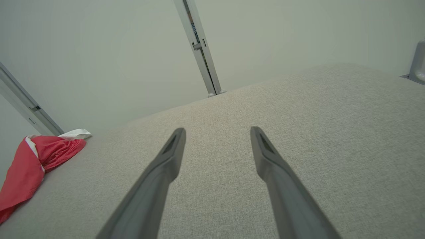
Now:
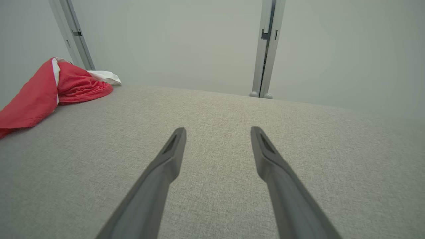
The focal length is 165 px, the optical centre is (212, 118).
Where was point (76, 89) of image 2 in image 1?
[55, 154]
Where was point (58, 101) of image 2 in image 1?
[44, 169]
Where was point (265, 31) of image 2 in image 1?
[195, 43]
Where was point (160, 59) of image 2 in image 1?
[120, 99]
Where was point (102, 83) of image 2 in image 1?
[75, 140]
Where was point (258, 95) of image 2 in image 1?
[215, 94]
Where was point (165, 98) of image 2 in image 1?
[131, 130]
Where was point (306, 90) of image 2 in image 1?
[248, 75]
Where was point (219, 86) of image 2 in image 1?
[180, 101]
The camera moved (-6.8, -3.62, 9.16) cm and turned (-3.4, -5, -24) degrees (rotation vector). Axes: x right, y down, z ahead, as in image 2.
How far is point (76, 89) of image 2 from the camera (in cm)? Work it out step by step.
In image 1: (55, 154)
Lens distortion: too large to triangulate
Depth by eye ~ 40.3 cm
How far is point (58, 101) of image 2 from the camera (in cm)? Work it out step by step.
In image 1: (44, 169)
Lens distortion: too large to triangulate
Depth by eye ~ 37.7 cm
